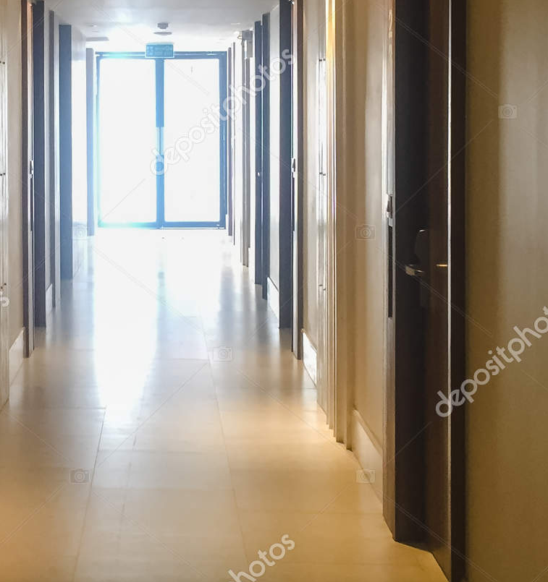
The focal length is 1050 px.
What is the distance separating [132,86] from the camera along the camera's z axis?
1808 cm

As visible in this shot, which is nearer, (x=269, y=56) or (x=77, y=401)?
(x=77, y=401)

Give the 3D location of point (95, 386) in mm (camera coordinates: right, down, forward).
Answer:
(-1210, 646, 7093)

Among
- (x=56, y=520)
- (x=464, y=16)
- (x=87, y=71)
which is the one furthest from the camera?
(x=87, y=71)

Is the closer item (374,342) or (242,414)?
(374,342)

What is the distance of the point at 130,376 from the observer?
7351 millimetres

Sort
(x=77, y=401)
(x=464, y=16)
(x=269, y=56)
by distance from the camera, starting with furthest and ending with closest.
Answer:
1. (x=269, y=56)
2. (x=77, y=401)
3. (x=464, y=16)

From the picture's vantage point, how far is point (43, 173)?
29.0 feet

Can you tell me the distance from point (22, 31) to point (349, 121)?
10.4 ft

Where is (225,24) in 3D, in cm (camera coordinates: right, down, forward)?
(-54, -299, 1159)

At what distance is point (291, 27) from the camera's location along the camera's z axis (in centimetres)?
831

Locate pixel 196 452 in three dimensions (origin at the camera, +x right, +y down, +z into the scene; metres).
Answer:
(-0.42, 0.86, 5.67)

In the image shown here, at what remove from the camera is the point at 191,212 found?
18570 mm

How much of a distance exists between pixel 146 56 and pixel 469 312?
1387cm

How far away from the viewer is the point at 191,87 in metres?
18.1

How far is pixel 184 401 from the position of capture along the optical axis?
6.71 metres

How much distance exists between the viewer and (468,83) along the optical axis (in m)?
3.66

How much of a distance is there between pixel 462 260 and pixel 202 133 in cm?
1468

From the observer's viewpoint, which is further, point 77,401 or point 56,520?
point 77,401

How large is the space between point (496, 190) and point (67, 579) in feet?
7.09

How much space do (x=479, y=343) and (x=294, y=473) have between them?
2.01 metres

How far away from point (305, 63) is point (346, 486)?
11.7ft

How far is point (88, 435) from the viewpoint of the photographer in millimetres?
5953
